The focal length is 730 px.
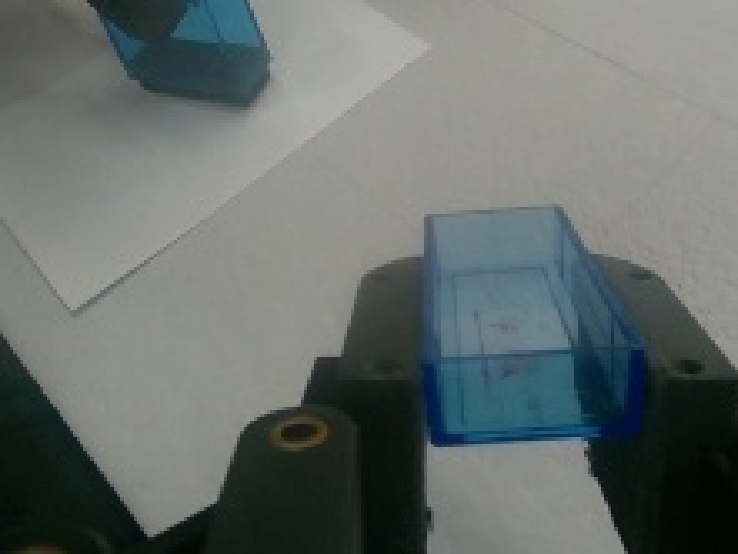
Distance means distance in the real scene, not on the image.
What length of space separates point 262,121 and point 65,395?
0.109 metres

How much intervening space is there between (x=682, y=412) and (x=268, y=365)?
0.480 ft

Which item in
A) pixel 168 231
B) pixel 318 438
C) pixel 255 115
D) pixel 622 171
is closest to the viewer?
pixel 318 438

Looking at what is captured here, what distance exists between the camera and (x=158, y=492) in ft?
0.631

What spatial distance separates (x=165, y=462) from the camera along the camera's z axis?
197 millimetres

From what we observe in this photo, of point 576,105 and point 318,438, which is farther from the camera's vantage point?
point 576,105

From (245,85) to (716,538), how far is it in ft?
0.716

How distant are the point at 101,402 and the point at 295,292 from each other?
0.061 m

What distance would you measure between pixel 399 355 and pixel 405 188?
15.0cm

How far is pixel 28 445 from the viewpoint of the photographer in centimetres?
21.3

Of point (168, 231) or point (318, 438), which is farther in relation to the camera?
point (168, 231)

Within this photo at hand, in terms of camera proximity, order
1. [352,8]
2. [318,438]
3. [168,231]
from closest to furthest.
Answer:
[318,438], [168,231], [352,8]

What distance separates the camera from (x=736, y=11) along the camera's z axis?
23.6 cm

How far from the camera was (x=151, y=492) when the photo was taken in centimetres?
19.3

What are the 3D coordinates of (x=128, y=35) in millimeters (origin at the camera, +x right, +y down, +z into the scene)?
(-77, -78, 241)

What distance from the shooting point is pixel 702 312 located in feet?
0.599

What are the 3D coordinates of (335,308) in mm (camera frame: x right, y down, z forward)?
(-9, 9, 209)

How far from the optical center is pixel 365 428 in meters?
0.078

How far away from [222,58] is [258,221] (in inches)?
2.35

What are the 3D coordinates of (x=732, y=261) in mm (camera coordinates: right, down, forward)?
(99, -4, 188)

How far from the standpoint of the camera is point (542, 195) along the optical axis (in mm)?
214

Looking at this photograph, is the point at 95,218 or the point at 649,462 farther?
the point at 95,218

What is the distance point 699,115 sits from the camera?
0.217 m
